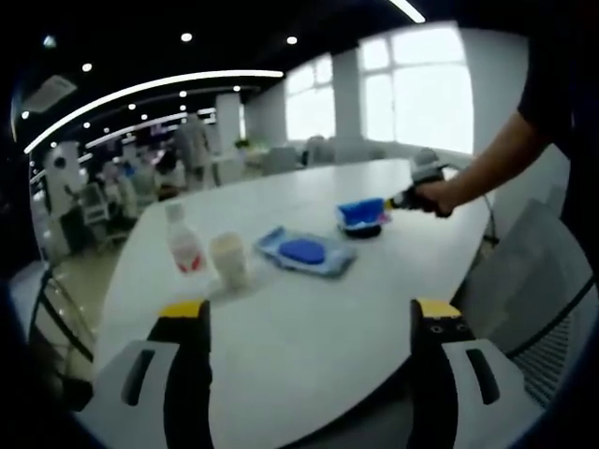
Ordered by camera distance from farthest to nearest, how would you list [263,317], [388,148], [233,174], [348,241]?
[233,174]
[388,148]
[348,241]
[263,317]

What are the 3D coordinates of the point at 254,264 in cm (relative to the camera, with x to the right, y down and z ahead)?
(-11.2, 9.3, 40.3)

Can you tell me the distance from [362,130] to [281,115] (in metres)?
2.672

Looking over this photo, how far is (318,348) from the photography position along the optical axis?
0.727 ft

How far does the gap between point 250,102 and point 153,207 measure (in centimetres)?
654.4

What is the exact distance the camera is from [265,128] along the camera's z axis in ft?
17.899

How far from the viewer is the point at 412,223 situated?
549mm

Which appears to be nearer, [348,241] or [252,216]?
[348,241]

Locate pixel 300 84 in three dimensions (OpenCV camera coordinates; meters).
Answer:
(-0.149, -3.057, 3.747)

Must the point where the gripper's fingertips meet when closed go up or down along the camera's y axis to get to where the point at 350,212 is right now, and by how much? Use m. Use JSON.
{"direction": "up", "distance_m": 0.069}

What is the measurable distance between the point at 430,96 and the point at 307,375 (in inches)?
111.32

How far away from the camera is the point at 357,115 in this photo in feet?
9.380

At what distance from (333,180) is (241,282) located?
85.3 cm

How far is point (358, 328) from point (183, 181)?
272.9cm

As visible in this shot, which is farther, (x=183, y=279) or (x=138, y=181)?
(x=138, y=181)

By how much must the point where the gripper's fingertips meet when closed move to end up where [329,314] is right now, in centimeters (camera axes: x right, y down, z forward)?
(3.6, 9.3, 15.2)

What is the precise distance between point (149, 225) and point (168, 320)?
2.535 feet

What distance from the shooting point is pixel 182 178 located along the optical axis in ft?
7.525

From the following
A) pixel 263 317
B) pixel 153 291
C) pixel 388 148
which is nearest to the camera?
pixel 263 317

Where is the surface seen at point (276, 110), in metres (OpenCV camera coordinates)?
(-0.829, -2.929, 4.730)

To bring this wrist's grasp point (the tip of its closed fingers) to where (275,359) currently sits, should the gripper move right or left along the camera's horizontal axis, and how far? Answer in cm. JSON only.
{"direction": "left", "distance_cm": 3.8}

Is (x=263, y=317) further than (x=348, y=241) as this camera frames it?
No

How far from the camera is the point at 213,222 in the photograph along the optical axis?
2.014 ft

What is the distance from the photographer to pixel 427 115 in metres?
1.940

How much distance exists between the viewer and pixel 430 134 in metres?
2.006

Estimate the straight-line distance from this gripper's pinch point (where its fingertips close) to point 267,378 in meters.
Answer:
0.157

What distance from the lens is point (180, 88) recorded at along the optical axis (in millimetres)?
3504
